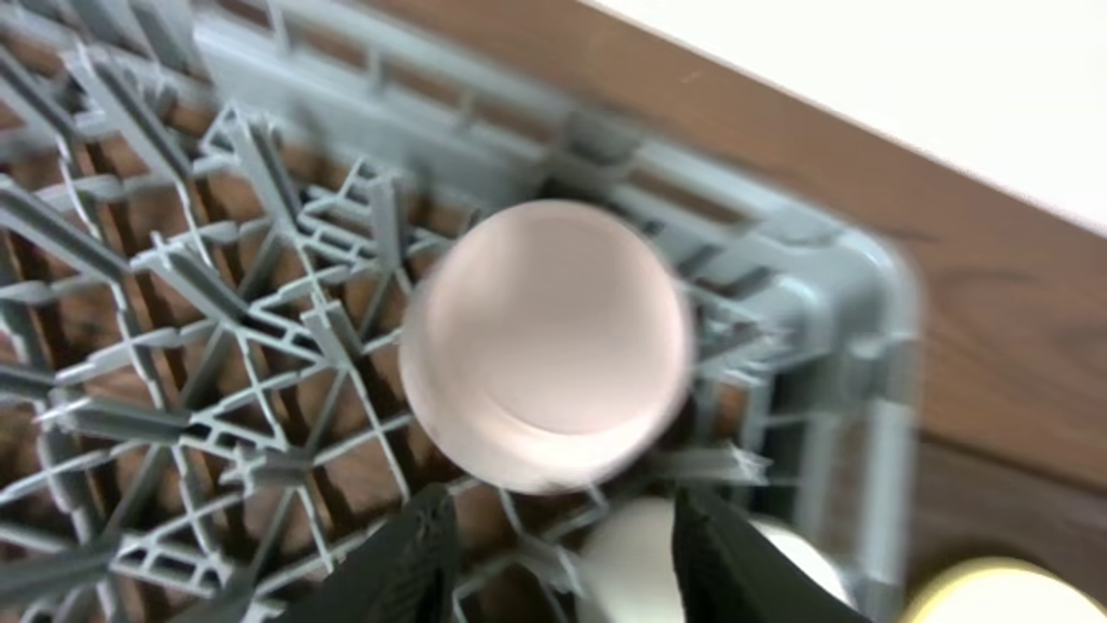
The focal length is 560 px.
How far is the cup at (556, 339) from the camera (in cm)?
21.0
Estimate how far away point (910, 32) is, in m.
0.327
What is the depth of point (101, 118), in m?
0.257
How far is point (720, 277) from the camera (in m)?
0.289
